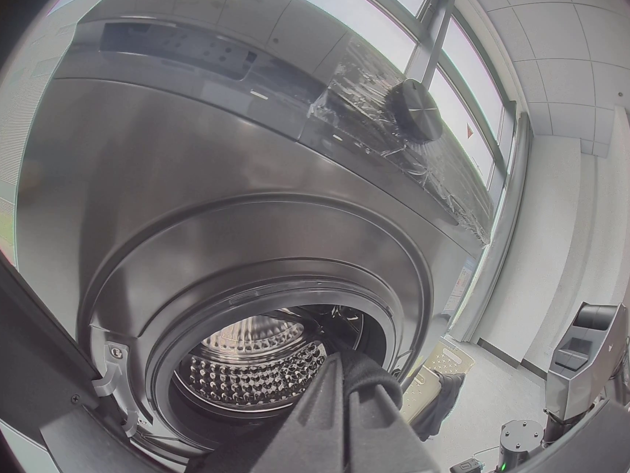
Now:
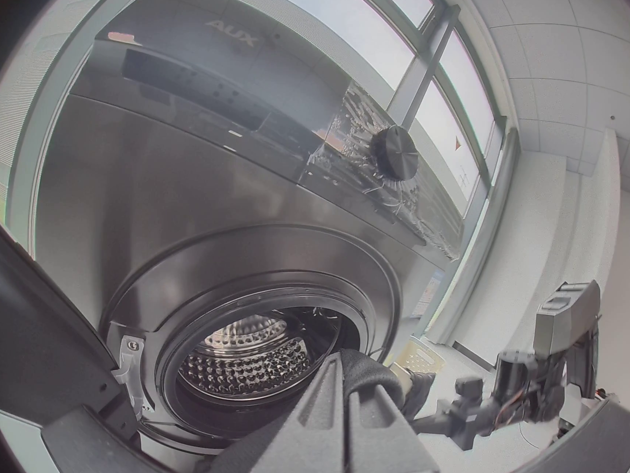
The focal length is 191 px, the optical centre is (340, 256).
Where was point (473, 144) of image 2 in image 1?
[484, 130]
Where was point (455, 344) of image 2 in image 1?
[480, 341]
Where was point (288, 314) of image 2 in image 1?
[305, 315]
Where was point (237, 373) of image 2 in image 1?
[252, 380]
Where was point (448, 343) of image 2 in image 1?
[473, 341]
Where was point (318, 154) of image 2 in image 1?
[320, 104]
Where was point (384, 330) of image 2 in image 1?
[413, 330]
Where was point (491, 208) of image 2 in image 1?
[509, 197]
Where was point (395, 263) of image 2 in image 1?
[424, 247]
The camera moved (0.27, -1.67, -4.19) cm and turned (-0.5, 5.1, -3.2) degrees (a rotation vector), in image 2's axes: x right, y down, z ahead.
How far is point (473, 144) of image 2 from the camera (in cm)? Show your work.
Match in image 1: (484, 130)
Lens distortion: too large to triangulate
Depth: about 141.1 cm
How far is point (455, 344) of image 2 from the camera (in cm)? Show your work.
Match in image 1: (480, 341)
Lens distortion: too large to triangulate
Depth: about 199.1 cm
